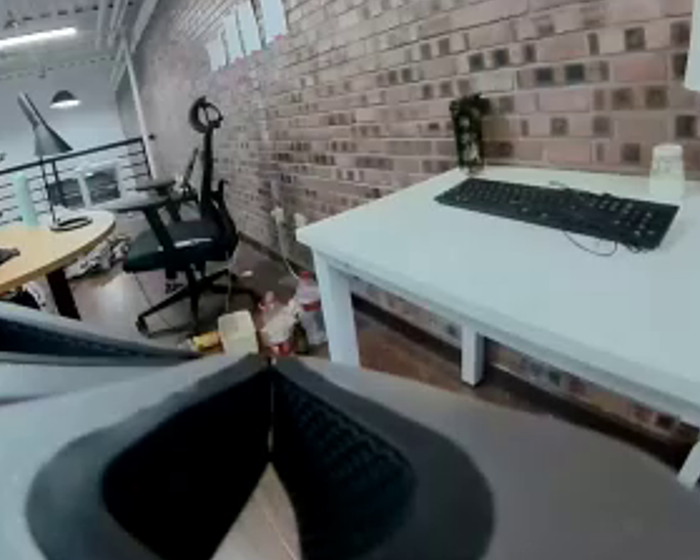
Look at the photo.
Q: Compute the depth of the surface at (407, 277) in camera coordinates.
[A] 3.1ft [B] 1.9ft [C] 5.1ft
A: [B]
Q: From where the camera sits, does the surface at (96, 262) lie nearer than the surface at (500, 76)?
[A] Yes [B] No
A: [B]
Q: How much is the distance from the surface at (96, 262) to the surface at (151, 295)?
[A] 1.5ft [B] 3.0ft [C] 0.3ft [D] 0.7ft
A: [B]
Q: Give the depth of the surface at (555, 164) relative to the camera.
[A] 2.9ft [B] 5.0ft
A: [A]
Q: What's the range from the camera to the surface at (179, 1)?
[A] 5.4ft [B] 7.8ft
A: [B]
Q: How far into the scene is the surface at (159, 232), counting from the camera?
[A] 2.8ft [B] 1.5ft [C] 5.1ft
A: [C]
